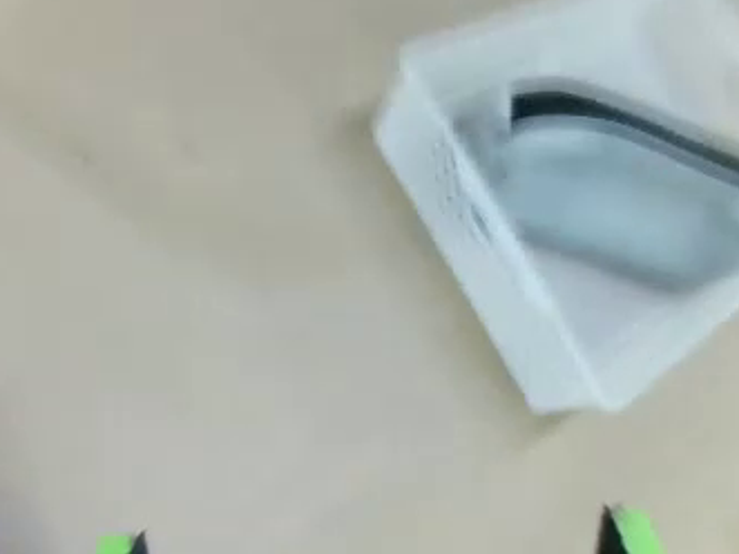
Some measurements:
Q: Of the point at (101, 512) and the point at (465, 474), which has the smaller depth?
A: the point at (101, 512)
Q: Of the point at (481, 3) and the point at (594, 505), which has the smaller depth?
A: the point at (594, 505)
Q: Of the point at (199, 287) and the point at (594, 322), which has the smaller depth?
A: the point at (199, 287)
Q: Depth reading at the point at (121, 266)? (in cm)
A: around 40.6 centimetres
